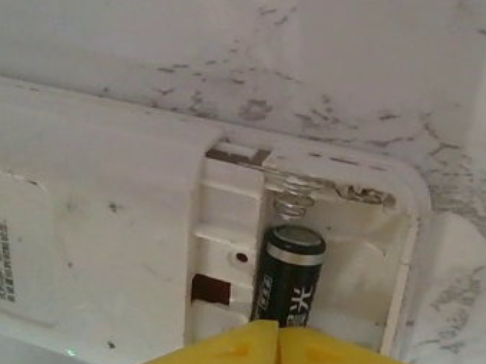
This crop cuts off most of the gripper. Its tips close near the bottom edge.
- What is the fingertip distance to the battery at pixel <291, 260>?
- Approximately 0.6 inches
